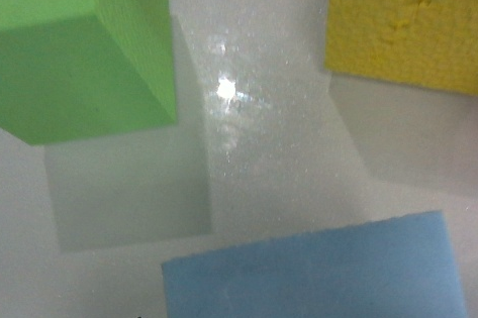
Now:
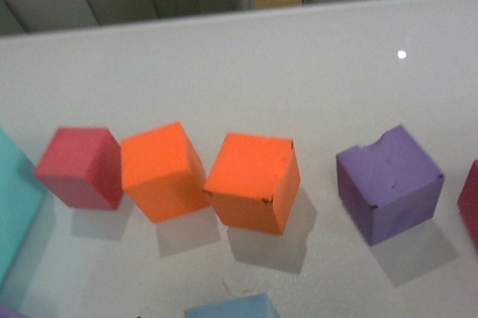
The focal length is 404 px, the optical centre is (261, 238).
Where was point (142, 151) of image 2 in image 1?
out of view
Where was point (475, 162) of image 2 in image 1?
out of view
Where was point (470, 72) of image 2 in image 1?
out of view
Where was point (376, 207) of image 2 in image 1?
out of view
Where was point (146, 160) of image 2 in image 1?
out of view
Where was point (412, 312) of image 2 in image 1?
out of view
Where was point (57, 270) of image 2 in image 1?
out of view
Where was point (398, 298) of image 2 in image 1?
out of view
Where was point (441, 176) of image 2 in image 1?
out of view
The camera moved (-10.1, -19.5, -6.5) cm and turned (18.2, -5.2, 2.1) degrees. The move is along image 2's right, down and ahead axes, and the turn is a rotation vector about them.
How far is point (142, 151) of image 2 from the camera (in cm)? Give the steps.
Match in image 1: out of view, so can't triangulate
Depth ≈ 36.6 cm
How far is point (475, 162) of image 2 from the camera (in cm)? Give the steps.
Match in image 1: out of view, so can't triangulate
Depth ≈ 29.3 cm
